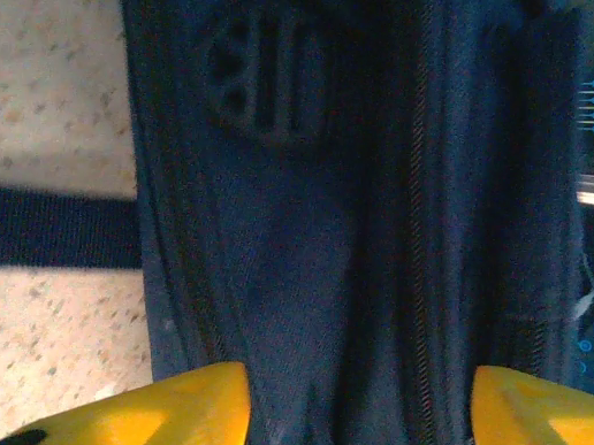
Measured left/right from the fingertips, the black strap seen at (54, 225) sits 10.1 cm to the left.
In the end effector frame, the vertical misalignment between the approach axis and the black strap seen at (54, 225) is 0.6 cm up.
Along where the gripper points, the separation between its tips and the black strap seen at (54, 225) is 6.1 cm.
